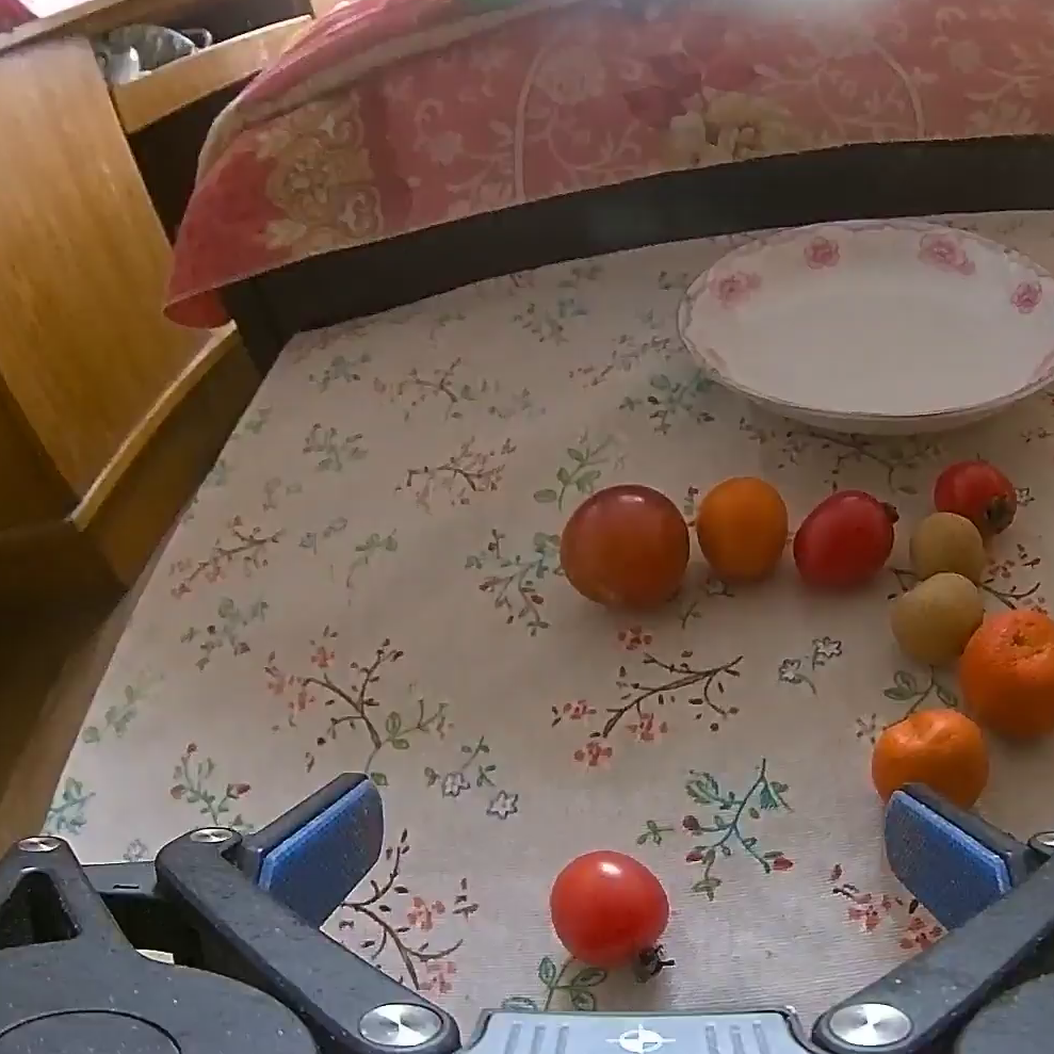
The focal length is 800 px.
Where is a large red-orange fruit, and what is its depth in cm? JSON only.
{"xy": [623, 546], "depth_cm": 25.5}
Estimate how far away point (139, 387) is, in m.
0.782
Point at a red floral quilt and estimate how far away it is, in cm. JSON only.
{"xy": [644, 87], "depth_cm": 40.0}
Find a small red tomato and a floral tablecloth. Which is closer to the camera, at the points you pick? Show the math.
Small red tomato: at (609, 905), depth ≈ 18.2 cm
Floral tablecloth: at (386, 569), depth ≈ 31.0 cm
Comparison: 18.2 < 31.0
Answer: small red tomato
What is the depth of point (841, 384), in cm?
33.1
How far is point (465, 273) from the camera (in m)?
0.473
